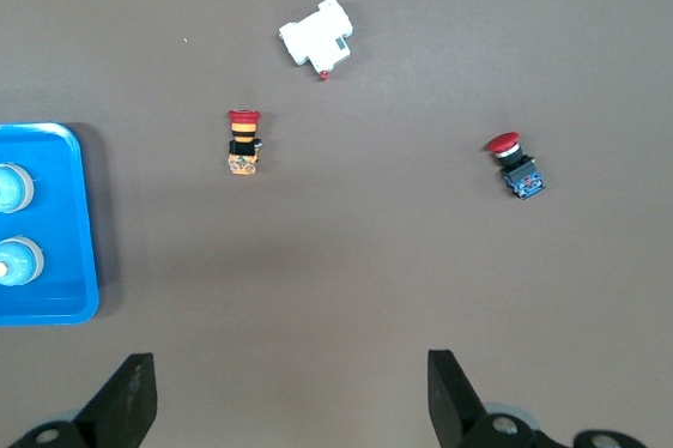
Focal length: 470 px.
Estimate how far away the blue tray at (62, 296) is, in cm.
62.7
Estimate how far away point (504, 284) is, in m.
0.610
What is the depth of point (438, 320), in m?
0.622
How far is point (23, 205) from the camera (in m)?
0.596
